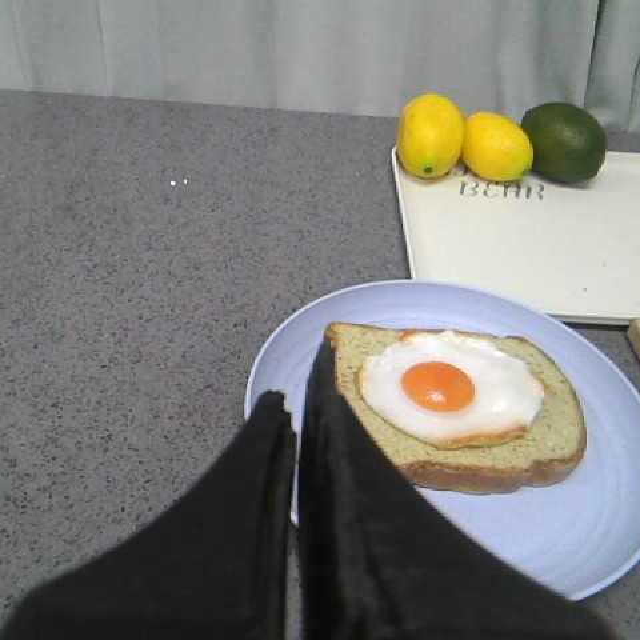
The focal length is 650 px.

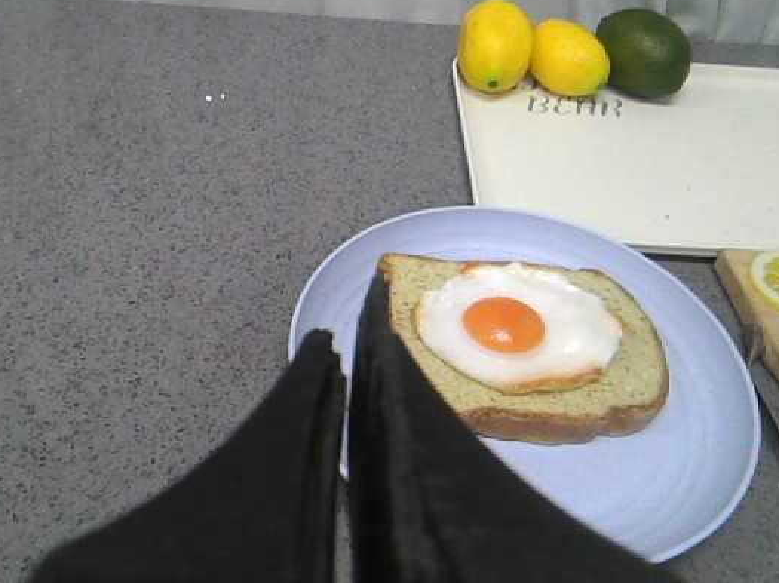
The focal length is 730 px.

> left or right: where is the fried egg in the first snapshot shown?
Right.
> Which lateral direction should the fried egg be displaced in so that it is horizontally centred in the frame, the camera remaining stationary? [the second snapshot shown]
Left.
